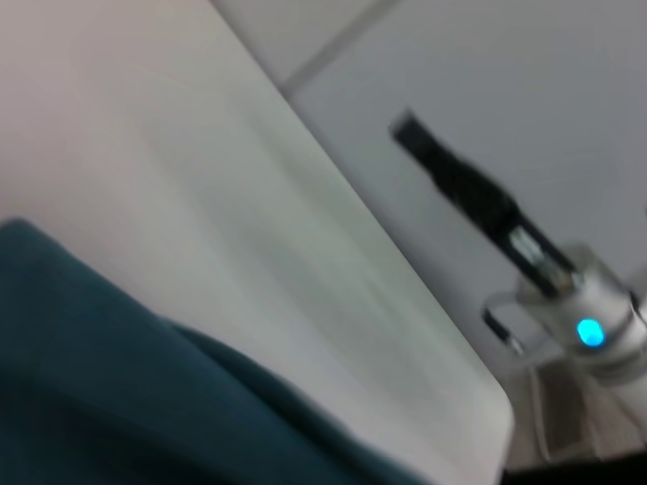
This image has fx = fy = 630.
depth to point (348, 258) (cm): 56
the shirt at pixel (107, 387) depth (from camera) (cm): 34
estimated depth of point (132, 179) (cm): 43
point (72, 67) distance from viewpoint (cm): 44
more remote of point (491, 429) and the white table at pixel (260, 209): point (491, 429)
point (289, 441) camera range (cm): 41
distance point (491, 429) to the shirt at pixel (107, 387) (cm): 38
